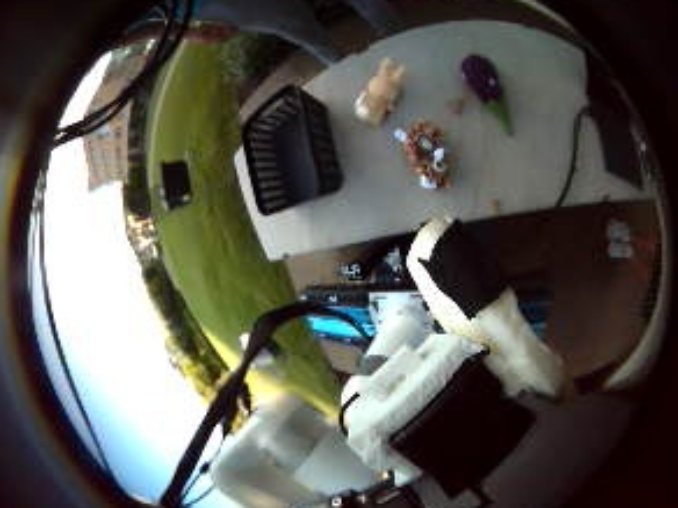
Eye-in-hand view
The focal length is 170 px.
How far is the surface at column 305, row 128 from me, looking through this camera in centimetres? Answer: 38.1
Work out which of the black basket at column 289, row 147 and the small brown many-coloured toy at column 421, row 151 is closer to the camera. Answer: small brown many-coloured toy
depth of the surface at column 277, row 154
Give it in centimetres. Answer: 62.4
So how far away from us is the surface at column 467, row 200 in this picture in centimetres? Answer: 37.0
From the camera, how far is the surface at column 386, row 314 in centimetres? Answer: 34.8
